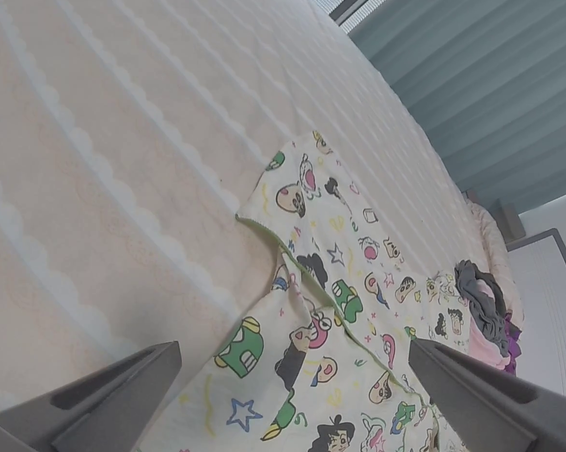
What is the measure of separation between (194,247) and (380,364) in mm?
249

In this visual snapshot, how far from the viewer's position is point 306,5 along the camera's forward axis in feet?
2.584

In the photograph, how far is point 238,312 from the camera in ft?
0.631

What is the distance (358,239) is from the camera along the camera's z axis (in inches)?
13.27

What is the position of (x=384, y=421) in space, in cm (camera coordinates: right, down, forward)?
(11.7, 23.1, 23.5)

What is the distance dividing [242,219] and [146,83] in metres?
0.173

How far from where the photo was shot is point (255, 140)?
287mm

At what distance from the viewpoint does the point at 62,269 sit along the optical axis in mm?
126

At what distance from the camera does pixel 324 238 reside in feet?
0.945

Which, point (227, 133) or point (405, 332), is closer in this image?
point (227, 133)

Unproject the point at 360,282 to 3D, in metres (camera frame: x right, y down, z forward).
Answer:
(0.096, 0.071, 0.298)

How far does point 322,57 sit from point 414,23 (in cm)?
98.8

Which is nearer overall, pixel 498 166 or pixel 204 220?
pixel 204 220

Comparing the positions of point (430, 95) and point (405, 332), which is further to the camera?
point (430, 95)

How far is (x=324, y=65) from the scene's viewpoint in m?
0.565

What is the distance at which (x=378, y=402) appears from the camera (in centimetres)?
24.1

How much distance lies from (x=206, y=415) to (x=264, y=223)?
0.538 ft

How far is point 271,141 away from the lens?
1.002ft

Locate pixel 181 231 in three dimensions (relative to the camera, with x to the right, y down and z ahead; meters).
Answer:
(-0.080, 0.005, 0.191)

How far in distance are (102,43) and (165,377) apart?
315 mm

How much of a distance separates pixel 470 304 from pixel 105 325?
71.0cm

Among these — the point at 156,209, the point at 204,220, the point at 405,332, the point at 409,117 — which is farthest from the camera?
the point at 409,117

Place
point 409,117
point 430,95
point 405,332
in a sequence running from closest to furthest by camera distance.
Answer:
1. point 405,332
2. point 409,117
3. point 430,95
